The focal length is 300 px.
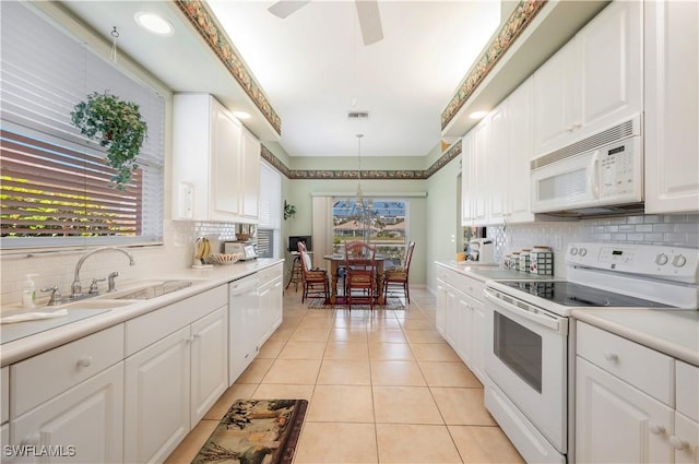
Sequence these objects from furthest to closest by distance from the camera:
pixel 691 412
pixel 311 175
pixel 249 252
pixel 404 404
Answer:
pixel 311 175
pixel 249 252
pixel 404 404
pixel 691 412

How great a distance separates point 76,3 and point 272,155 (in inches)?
145

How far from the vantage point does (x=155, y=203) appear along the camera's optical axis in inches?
93.5

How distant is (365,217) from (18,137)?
5.58m

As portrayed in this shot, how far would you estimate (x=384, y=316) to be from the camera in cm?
432

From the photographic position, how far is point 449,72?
10.0 ft

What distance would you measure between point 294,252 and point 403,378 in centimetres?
400

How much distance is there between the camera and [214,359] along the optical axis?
1930 mm

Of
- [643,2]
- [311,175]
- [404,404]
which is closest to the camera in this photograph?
[643,2]

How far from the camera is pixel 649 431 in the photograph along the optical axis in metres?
0.93

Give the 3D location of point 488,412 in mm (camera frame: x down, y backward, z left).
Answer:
(1206, -2002, -932)

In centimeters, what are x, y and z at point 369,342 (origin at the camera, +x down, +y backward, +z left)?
(121, -329, -22)

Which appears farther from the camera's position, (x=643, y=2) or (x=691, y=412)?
(x=643, y=2)

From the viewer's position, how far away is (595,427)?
44.9 inches

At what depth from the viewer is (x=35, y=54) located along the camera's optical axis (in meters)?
1.47

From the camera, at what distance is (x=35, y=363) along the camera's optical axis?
860mm

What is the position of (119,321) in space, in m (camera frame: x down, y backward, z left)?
(0.35, -1.16, 0.89)

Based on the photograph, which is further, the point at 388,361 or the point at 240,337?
the point at 388,361

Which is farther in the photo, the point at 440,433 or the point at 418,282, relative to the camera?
the point at 418,282

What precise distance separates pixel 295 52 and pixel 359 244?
2.79m

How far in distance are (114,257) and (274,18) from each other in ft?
6.77

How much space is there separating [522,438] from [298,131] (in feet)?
15.5

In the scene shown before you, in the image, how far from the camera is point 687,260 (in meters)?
1.27
